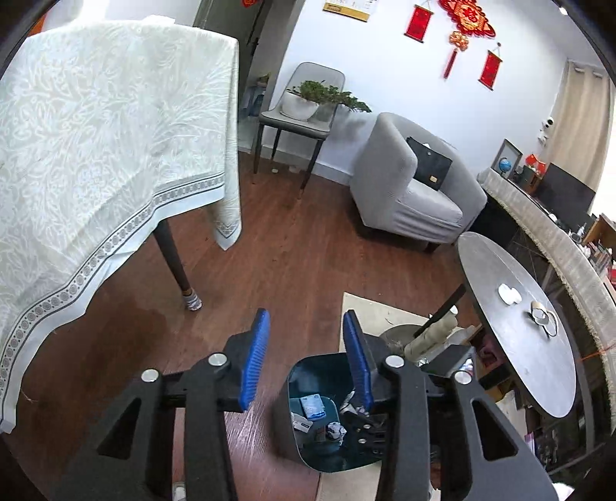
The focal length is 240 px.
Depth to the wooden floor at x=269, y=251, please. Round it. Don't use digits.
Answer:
One hundred centimetres.
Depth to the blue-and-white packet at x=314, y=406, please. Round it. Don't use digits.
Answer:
Fifty-five centimetres.
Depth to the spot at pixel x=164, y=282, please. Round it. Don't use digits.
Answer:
Seventy-two centimetres.
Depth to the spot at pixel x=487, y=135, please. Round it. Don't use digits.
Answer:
One hundred twenty-four centimetres.
